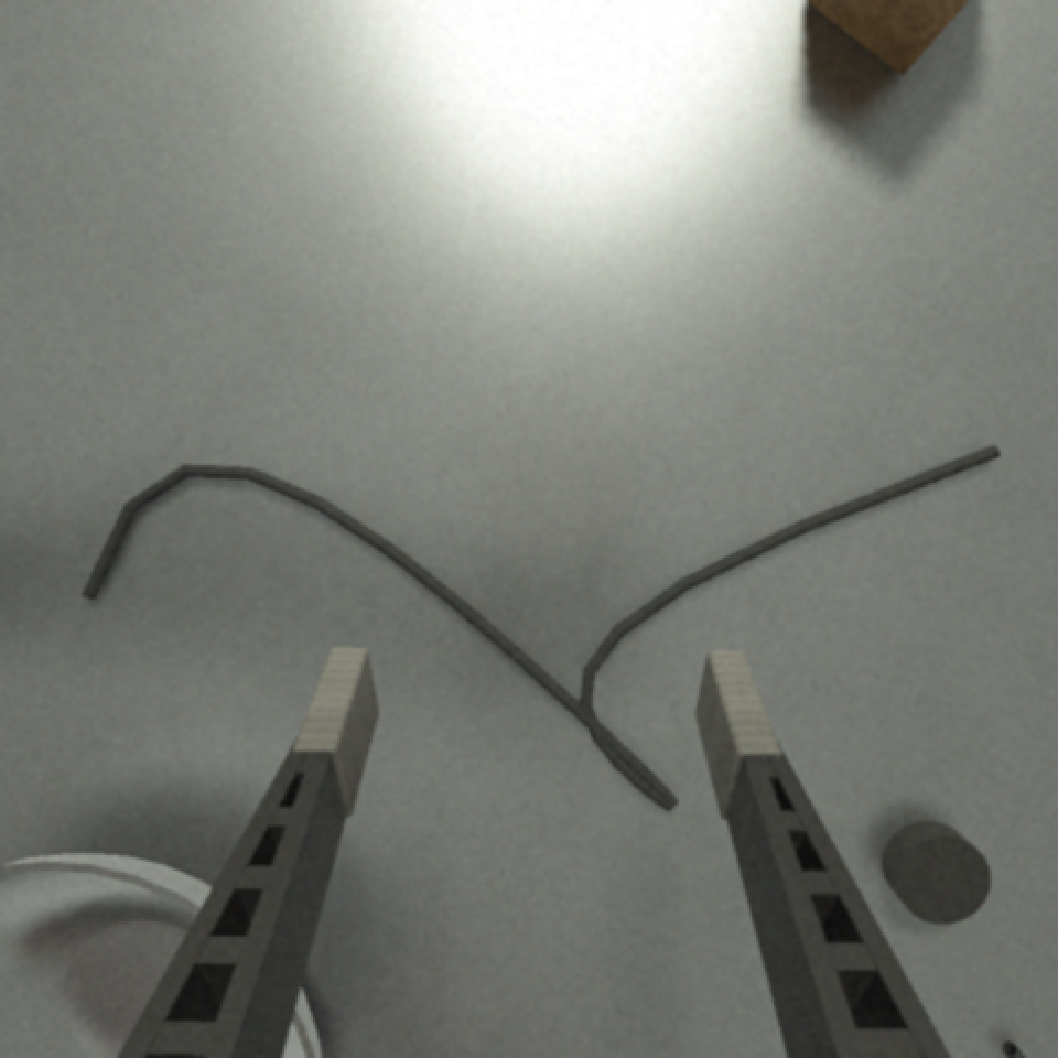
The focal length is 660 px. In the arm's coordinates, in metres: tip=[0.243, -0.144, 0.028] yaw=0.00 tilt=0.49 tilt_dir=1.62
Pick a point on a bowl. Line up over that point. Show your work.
Bowl: at (25, 964)
Spot straight below the gripper: (544, 597)
Error right in the image ≈ -0.197 m
Error up in the image ≈ -0.142 m
Image right, in the arm's axes = (cos(yaw), sin(yaw)) = (cos(0.00), sin(0.00)) = (1.000, 0.000)
Image up, in the arm's axes = (-sin(yaw), cos(yaw)) = (0.000, 1.000)
Move = error right · image right + error up · image up = -0.197 · (1.000, 0.000) + (-0.142) · (0.000, 1.000) = (-0.197, -0.142) m
New position = tip + move = (0.243, -0.144) + (-0.197, -0.142) = (0.046, -0.286) m
Distance to move = √((-0.197)² + (-0.142)²) = 0.243 m
Lined up before moving (within 0.02 m)? 0.243 ≥ 0.02, so no
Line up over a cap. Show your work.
Cap: at (935, 871)
Spot straight below the gripper: (544, 597)
Error right in the image ≈ 0.139 m
Error up in the image ≈ -0.094 m
Image right, in the arm's axes = (cos(yaw), sin(yaw)) = (cos(0.00), sin(0.00)) = (1.000, 0.000)
Image up, in the arm's axes = (-sin(yaw), cos(yaw)) = (0.000, 1.000)
Move = error right · image right + error up · image up = 0.139 · (1.000, 0.000) + (-0.094) · (0.000, 1.000) = (0.139, -0.094) m
New position = tip + move = (0.243, -0.144) + (0.139, -0.094) = (0.382, -0.238) m
Distance to move = √(0.139² + (-0.094)²) = 0.168 m
Lined up before moving (within 0.02 m)? 0.168 ≥ 0.02, so no
